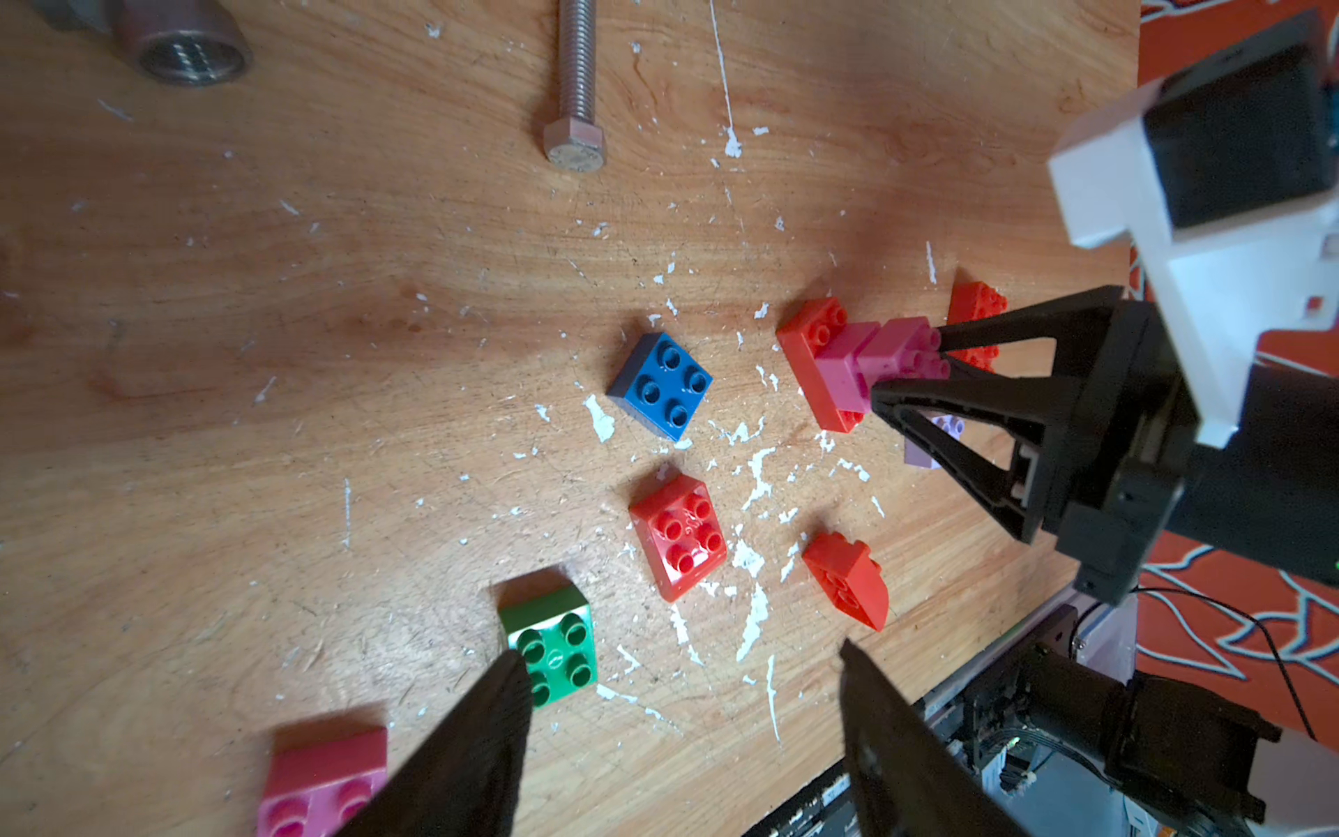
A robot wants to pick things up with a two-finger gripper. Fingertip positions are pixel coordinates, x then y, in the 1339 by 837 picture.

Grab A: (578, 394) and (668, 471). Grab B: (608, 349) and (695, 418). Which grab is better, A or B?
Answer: B

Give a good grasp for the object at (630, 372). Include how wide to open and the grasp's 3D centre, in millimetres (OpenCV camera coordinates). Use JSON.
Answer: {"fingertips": [[608, 347], [695, 423]], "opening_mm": 54, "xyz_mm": [-9, -8, 207]}

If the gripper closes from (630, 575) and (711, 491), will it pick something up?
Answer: Yes

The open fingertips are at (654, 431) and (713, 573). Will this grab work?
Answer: No

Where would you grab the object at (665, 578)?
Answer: [[628, 571], [720, 506]]

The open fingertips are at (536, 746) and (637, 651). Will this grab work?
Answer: No

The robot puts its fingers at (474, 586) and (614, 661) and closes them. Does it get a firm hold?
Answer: Yes

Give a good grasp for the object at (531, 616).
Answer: [[494, 679], [606, 589]]

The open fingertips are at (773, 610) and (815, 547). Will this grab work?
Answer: No

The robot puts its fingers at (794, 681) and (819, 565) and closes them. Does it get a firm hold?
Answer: No

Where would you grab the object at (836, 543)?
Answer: [[830, 637], [852, 527]]

